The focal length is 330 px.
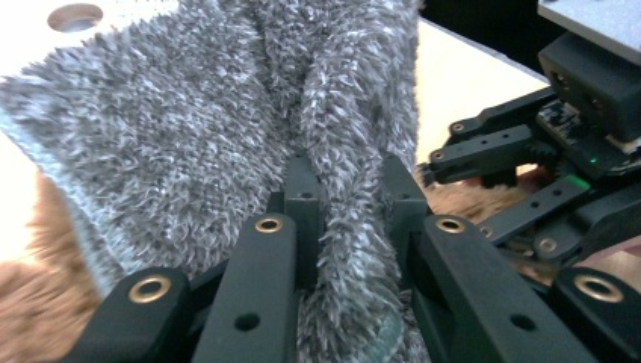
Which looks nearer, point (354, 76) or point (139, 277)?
point (139, 277)

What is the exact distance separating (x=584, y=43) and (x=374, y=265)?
0.131 metres

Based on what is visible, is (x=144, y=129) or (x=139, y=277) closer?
(x=139, y=277)

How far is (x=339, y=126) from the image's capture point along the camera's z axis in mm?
99

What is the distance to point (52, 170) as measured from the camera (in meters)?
0.124

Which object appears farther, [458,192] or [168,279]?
[458,192]

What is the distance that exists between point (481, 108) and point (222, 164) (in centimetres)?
24.7

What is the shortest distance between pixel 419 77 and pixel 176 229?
0.861ft

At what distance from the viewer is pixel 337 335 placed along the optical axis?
0.082m

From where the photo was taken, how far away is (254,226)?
0.077 meters

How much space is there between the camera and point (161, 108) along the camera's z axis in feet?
0.514

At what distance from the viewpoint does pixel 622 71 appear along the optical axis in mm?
122

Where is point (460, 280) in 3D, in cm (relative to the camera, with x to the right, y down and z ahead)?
(2.6, 1.8, 6.0)

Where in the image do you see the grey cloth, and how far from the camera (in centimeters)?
(188, 114), 15.8 centimeters

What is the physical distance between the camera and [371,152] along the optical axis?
10.1 centimetres

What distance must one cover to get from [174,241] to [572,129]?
18.1 cm

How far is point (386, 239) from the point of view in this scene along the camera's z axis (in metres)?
0.088

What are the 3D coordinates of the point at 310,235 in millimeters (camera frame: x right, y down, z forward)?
(-3, 14, 85)
